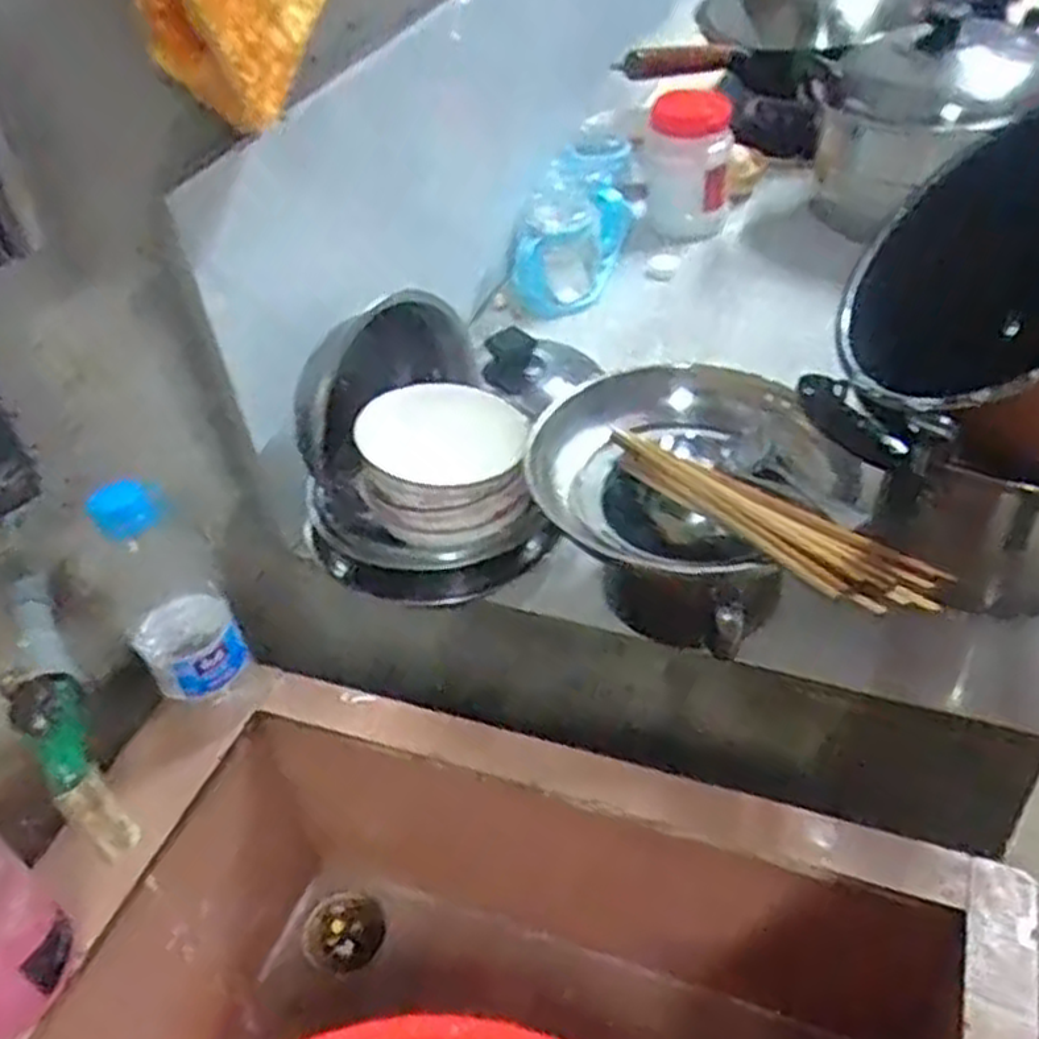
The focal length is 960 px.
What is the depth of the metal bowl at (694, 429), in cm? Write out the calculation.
Edge pixels: (526, 469), (859, 469)
Physical span ≈ 22.5 cm
Span in pixels = 859 − 526 = 333 px
Distance from the camera = focal length × physical span ÷ span in pixels = 960 × 22.5 ÷ 333 = 64.9 cm
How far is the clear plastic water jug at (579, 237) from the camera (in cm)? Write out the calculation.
Edge pixels: (611, 134), (537, 319)
Physical span ≈ 22.8 cm
Span in pixels = √((611 − 537)² + (319 − 134)²) = 199 px
Distance from the camera = focal length × physical span ÷ span in pixels = 960 × 22.8 ÷ 199 = 110.0 cm
